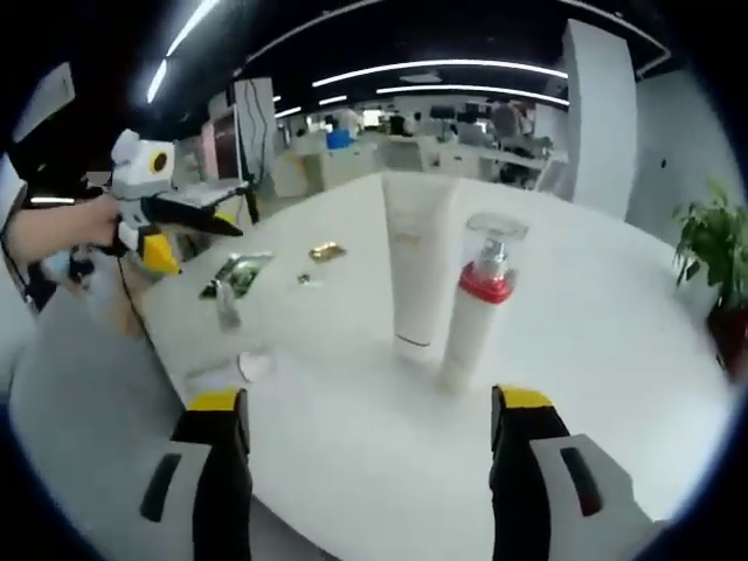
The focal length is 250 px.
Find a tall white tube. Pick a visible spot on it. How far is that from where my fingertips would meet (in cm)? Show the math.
Where the fingertips would meet: pixel (390, 383), depth ≈ 12.8 cm
Tall white tube: pixel (418, 199), depth ≈ 16.9 cm
Forward = object depth - fingertip depth = 16.9 - 12.8 = 4.1 cm
Right of the fingertips ≈ 2.4 cm
Down from the fingertips ≈ -11.5 cm
Total distance = √(forward² + right² + down²) = √(4.1² + 2.4² + (-11.5)²) = 12.4 cm
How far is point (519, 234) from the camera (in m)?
0.133
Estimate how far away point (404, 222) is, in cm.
18.3
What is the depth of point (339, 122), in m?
4.221
